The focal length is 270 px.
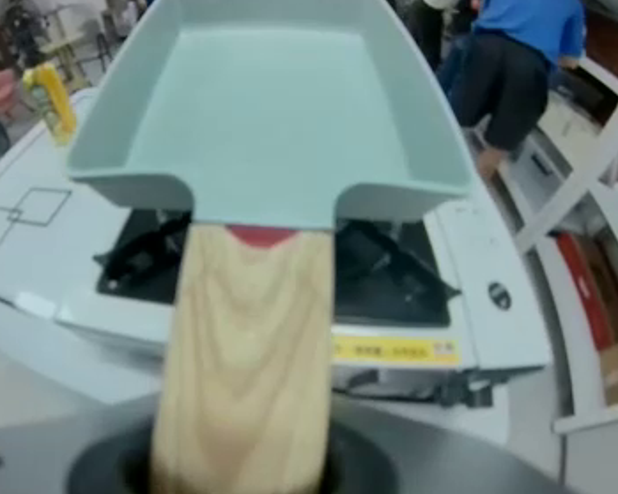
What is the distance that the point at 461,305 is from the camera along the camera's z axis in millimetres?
156

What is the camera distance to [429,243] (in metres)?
0.17

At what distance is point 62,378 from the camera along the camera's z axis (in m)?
0.15

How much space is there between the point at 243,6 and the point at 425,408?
1.085ft

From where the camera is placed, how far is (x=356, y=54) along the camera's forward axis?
158 mm

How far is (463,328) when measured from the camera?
5.83 inches

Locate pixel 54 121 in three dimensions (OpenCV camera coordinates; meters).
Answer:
(-0.397, -0.213, 0.280)

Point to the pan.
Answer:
(277,87)

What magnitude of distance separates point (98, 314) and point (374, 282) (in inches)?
6.32

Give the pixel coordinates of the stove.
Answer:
(440, 289)

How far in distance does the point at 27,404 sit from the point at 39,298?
0.11 meters

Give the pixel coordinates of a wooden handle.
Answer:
(241, 372)

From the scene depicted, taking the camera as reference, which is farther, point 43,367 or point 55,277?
point 55,277

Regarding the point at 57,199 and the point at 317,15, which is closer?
the point at 317,15

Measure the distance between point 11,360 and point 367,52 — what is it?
396 mm

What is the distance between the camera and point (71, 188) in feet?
0.89

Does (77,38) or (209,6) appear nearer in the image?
(209,6)

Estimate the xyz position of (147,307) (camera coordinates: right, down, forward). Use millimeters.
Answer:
(-87, 34, 126)

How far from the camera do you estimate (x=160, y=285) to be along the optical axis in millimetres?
136

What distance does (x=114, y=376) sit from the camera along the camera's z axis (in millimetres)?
164
